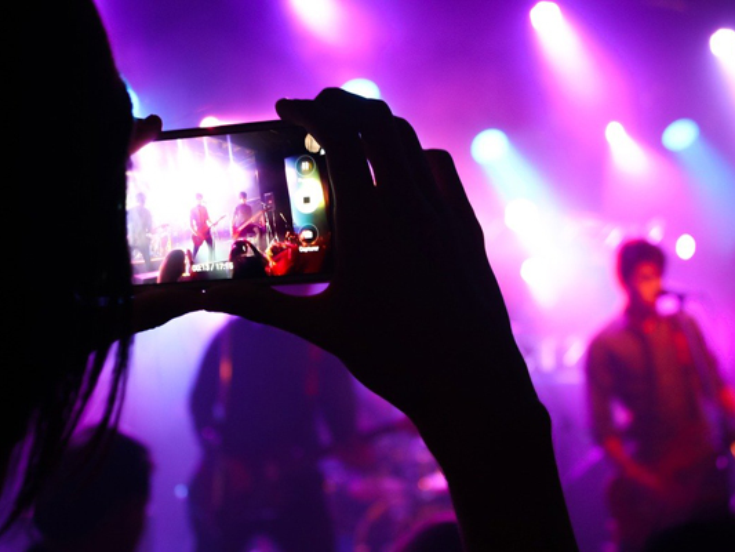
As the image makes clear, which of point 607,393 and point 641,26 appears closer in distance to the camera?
point 607,393

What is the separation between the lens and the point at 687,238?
4.04 meters

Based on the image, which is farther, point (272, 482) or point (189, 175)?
point (272, 482)

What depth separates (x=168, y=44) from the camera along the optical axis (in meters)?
3.57

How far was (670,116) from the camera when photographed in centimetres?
395

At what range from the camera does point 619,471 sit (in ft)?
9.45

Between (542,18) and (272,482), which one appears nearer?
(272,482)

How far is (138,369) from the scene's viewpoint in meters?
3.47

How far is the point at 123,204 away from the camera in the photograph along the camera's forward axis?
1.58 feet

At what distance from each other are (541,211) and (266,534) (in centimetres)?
273

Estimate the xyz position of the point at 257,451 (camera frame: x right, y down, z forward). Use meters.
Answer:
(-0.58, 0.93, 3.14)

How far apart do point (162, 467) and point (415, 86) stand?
9.21 feet

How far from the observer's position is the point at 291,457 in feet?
10.3

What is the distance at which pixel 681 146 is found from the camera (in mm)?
4047

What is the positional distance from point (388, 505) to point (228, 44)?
296cm

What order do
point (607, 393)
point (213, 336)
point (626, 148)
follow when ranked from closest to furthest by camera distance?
point (607, 393) → point (213, 336) → point (626, 148)

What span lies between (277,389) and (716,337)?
9.52ft

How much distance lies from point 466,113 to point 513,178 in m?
0.57

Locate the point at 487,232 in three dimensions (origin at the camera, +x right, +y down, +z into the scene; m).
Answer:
(0.84, -0.30, 4.10)

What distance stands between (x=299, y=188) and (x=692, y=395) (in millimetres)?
2763

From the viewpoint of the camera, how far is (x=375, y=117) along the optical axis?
559 millimetres

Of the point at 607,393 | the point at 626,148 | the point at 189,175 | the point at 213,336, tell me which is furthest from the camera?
the point at 626,148

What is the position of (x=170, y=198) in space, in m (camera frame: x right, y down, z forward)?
(-0.34, -0.14, 1.04)
